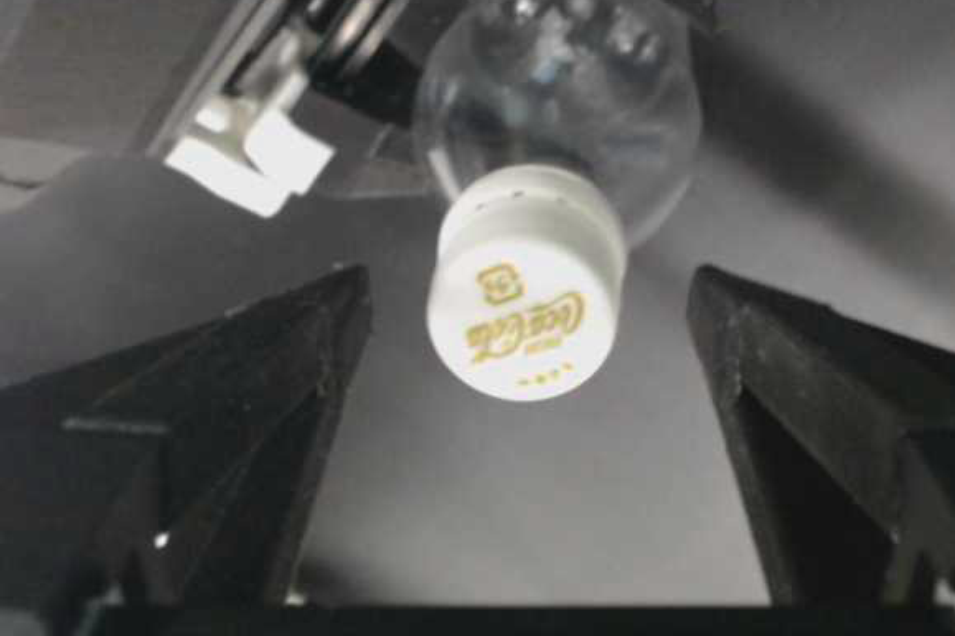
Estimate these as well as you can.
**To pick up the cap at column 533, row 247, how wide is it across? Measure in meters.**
Maybe 0.029 meters.

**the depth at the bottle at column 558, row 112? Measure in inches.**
It's about 8.5 inches away.

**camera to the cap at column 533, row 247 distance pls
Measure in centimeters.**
It's roughly 16.3 centimeters from the lens.

